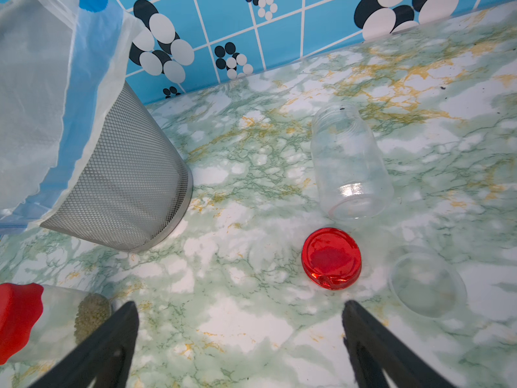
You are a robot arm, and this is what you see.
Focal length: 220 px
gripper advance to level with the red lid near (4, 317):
7.2 centimetres.
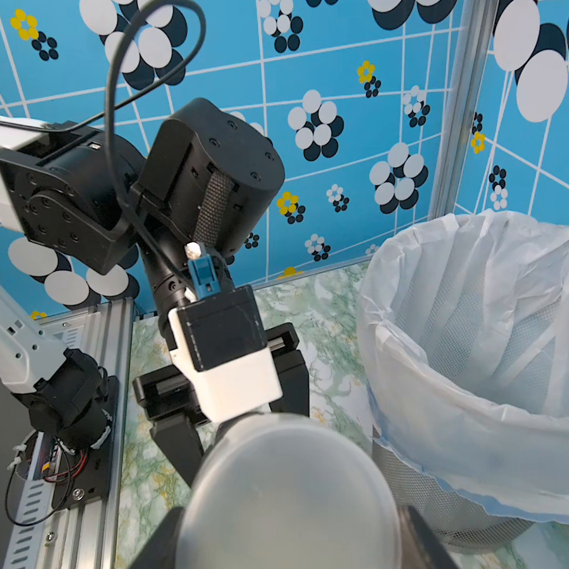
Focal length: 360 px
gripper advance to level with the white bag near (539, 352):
26.9 centimetres.
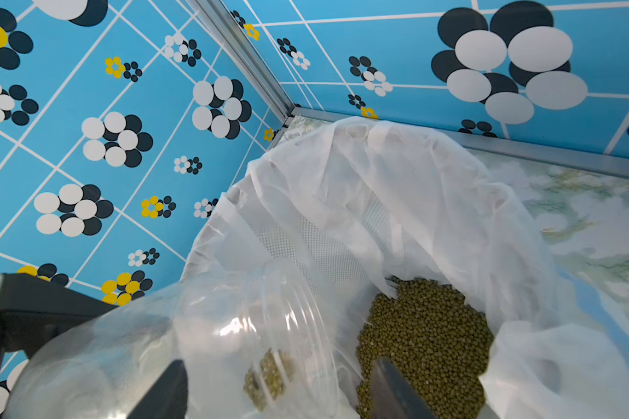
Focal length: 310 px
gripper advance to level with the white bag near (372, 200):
18.5 centimetres.
